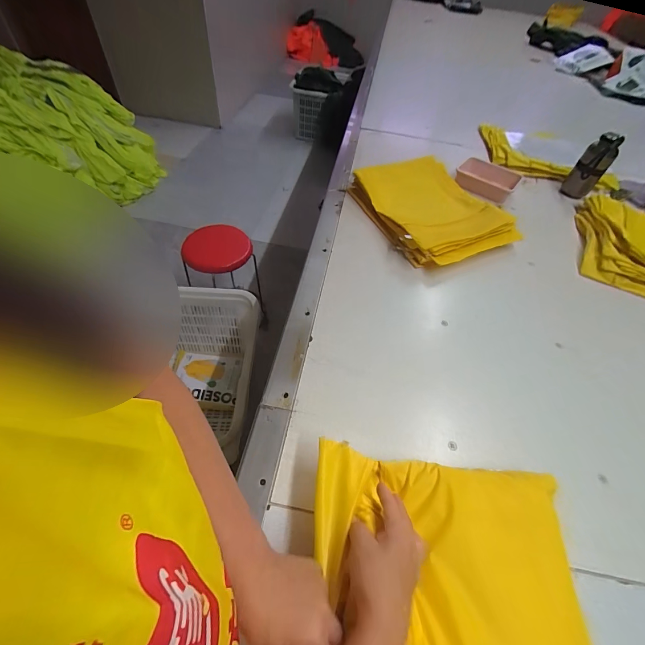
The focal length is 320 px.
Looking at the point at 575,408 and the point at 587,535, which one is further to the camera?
the point at 575,408

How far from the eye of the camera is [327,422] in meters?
0.498

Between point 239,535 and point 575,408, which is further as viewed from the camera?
point 575,408

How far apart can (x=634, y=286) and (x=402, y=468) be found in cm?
74.2

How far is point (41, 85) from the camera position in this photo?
1.546m

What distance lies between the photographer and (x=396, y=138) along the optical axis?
122.7 cm

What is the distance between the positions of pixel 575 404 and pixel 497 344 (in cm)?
15.1

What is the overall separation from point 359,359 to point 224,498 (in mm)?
341

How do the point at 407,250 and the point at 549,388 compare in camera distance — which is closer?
the point at 549,388

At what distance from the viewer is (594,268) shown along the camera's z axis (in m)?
0.764

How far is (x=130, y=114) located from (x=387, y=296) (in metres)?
2.010

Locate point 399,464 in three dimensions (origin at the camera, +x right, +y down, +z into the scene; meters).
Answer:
(0.101, 0.185, 0.421)

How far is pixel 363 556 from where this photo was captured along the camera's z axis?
0.300m

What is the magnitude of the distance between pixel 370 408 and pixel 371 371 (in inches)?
2.81

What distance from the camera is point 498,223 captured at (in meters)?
0.758

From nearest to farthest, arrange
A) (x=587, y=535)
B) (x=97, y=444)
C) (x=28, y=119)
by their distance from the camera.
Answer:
(x=97, y=444) → (x=587, y=535) → (x=28, y=119)

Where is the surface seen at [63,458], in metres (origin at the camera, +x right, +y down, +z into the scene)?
(-0.130, 0.068, 0.162)

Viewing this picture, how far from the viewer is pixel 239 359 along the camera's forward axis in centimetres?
137.7

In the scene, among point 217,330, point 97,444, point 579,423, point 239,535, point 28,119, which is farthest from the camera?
point 28,119

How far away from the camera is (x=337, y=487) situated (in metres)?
0.377

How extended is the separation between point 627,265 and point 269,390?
85.6cm

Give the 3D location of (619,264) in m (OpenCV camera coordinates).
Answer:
(0.687, -0.135, 0.746)

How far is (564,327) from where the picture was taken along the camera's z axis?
664 mm
